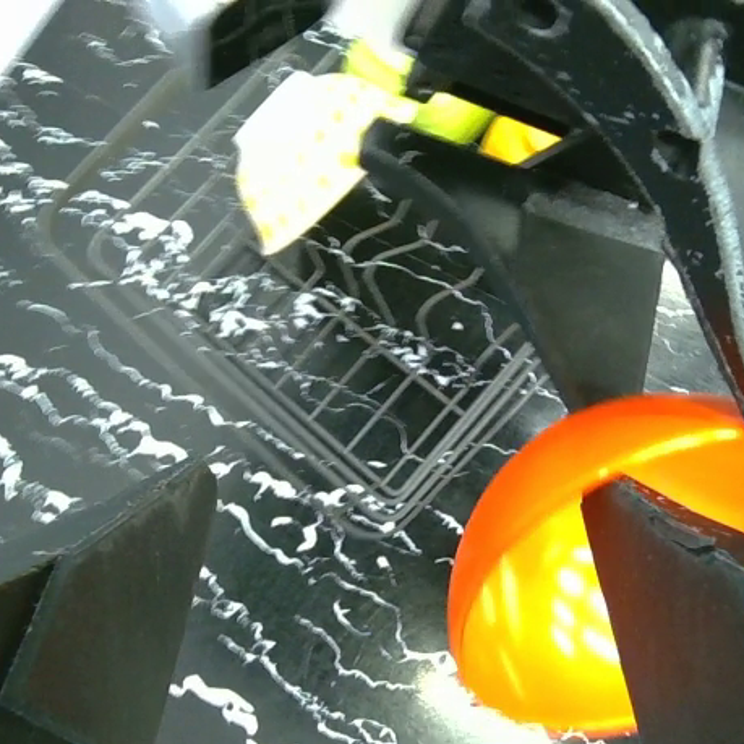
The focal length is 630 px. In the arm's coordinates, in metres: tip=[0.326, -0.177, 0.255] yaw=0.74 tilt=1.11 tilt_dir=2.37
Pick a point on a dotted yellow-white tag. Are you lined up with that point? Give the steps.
Dotted yellow-white tag: at (299, 145)
Spot straight below the gripper: (445, 524)
Gap right in the picture ≈ -0.068 m
Gap up in the picture ≈ 0.180 m
Picture right, in the arm's axes = (cos(yaw), sin(yaw)) = (cos(0.74), sin(0.74)) = (0.738, 0.674)
Picture up, in the arm's axes = (-sin(yaw), cos(yaw)) = (-0.674, 0.738)
Move = gap right * picture right + gap up * picture up = -0.068 * (0.738, 0.674) + 0.180 * (-0.674, 0.738) = (-0.172, 0.087) m
Goal = tip + move = (0.326, -0.177) + (-0.172, 0.087) = (0.154, -0.090) m
Distance to move = sqrt((-0.172)^2 + 0.087^2) = 0.193 m
Lined up (within 0.02 m)? 0.193 >= 0.02, so no
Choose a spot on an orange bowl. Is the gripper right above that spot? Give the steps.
Orange bowl: at (529, 624)
Spot straight below the gripper: (445, 524)
Gap right in the picture ≈ 0.032 m
Gap up in the picture ≈ -0.036 m
Picture right, in the arm's axes = (cos(yaw), sin(yaw)) = (cos(0.74), sin(0.74)) = (0.738, 0.674)
Picture up, in the arm's axes = (-sin(yaw), cos(yaw)) = (-0.674, 0.738)
Move = gap right * picture right + gap up * picture up = 0.032 * (0.738, 0.674) + (-0.036) * (-0.674, 0.738) = (0.048, -0.005) m
Goal = tip + move = (0.326, -0.177) + (0.048, -0.005) = (0.374, -0.182) m
Distance to move = sqrt(0.048^2 + (-0.005)^2) = 0.048 m
Lined up (within 0.02 m)? 0.048 >= 0.02, so no
